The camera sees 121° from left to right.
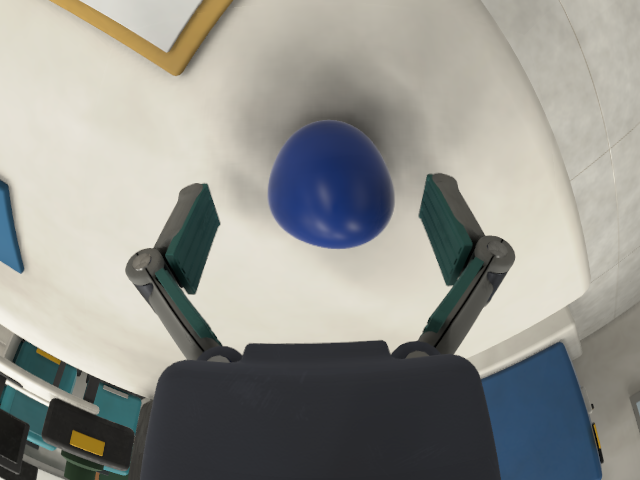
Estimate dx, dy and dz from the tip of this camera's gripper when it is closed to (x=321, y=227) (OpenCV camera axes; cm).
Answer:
(0.2, 1.4, -1.6)

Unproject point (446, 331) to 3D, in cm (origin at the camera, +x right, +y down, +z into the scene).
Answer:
(3.5, 2.5, 7.7)

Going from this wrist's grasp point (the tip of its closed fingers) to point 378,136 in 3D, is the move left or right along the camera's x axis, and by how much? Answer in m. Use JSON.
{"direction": "right", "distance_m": 0.032}

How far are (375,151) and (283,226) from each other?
53mm

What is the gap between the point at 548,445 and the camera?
134.2 centimetres

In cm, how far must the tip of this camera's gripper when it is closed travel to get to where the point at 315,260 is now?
9.0

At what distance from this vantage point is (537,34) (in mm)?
625

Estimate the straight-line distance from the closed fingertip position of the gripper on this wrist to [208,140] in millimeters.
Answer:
70

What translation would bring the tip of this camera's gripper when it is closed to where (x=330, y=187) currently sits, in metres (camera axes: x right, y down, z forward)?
(0.005, 0.000, -0.022)

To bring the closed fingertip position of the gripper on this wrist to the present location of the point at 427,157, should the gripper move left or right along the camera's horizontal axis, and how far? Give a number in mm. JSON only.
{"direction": "right", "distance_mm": 61}

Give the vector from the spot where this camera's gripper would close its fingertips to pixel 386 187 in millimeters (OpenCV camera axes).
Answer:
(30, -3, -8)

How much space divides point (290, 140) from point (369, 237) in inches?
2.10

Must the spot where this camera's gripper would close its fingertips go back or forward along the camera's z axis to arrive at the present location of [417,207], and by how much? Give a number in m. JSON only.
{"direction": "forward", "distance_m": 0.049}

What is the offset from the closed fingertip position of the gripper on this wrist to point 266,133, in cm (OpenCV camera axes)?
(-2.7, -3.6, 1.4)

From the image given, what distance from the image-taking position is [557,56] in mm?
660

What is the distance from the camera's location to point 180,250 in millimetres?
101

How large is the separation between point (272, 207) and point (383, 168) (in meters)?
0.052

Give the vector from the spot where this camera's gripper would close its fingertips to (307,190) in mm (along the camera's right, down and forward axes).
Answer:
(-4, 0, -20)

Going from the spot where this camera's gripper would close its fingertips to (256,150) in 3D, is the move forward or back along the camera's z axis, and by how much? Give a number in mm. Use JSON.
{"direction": "forward", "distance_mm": 21}

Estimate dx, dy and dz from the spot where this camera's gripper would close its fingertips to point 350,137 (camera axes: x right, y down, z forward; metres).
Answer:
(0.013, -0.022, -0.017)
